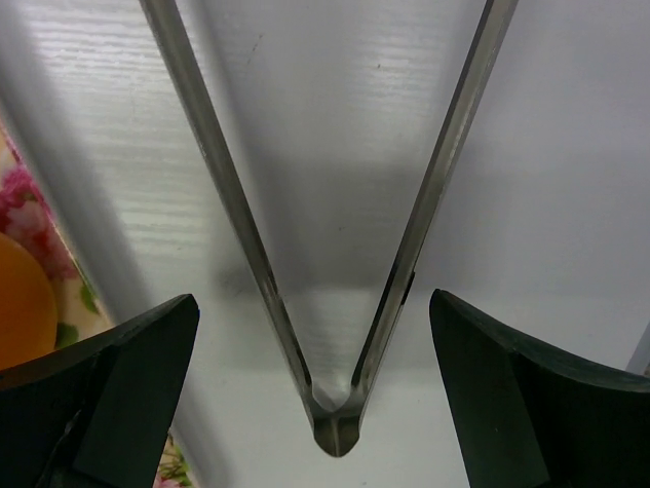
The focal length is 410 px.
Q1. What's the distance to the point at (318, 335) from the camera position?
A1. 17 cm

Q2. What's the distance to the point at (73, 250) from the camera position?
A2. 15 cm

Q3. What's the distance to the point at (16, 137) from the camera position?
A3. 13 cm

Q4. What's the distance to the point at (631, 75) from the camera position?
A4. 13 cm

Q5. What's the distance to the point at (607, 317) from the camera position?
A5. 17 cm

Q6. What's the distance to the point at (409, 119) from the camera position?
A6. 14 cm

